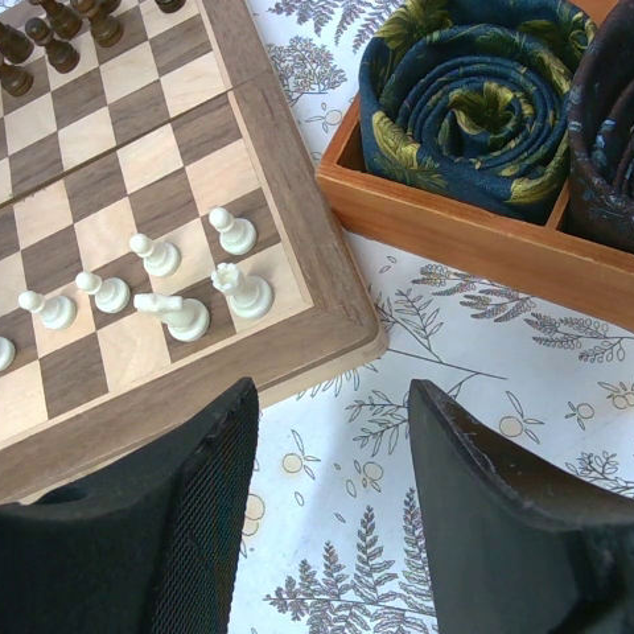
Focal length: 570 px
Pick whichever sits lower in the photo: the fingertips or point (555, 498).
Point (555, 498).

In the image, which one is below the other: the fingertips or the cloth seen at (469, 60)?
The fingertips.

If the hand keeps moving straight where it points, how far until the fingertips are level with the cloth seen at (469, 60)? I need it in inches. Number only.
5.5

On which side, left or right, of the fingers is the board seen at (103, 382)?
left

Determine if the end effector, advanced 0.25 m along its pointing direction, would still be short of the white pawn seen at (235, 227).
No.

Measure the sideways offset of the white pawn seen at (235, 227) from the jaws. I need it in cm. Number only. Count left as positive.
+4.2

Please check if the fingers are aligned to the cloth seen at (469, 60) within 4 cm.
No.

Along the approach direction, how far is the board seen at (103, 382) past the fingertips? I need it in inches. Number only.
2.1

